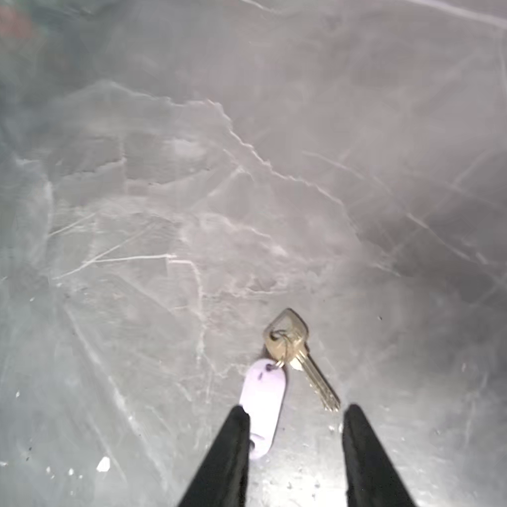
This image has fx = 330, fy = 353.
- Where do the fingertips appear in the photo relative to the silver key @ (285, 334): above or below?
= below
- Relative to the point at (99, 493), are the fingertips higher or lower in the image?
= higher
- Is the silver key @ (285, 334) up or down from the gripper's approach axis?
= down
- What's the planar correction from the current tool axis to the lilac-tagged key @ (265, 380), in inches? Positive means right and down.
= (-0.5, 2.5)
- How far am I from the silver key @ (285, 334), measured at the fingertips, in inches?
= 3.5
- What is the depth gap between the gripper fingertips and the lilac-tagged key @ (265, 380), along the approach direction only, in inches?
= 2.6
